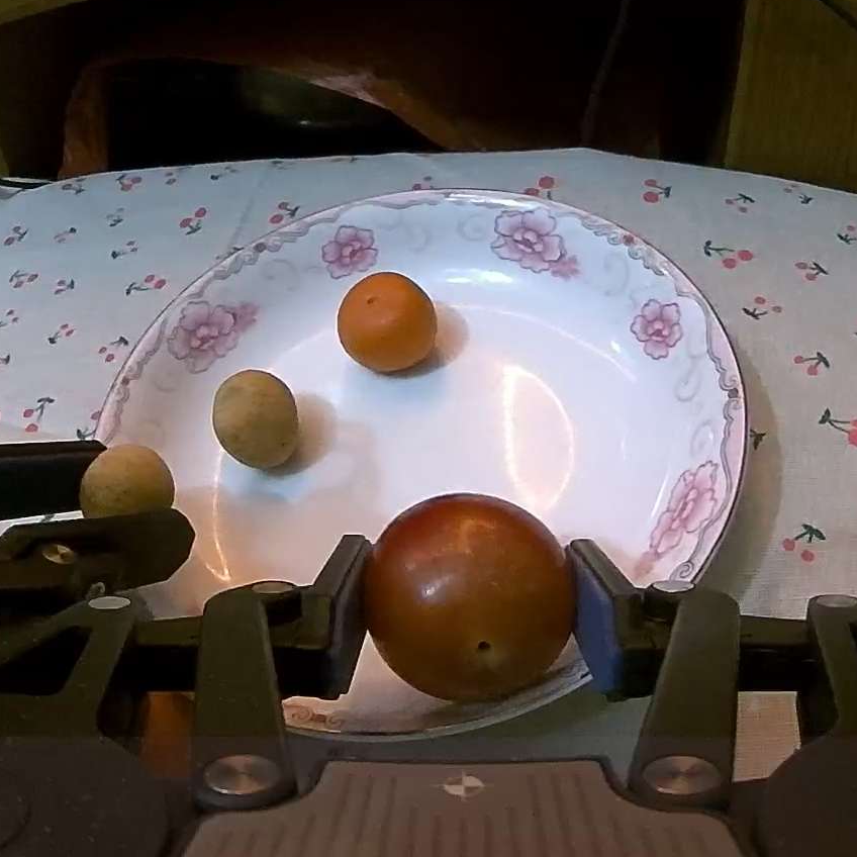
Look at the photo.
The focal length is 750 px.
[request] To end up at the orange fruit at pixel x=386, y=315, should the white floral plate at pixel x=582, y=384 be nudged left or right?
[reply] left
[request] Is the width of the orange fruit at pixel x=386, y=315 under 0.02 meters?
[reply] No.
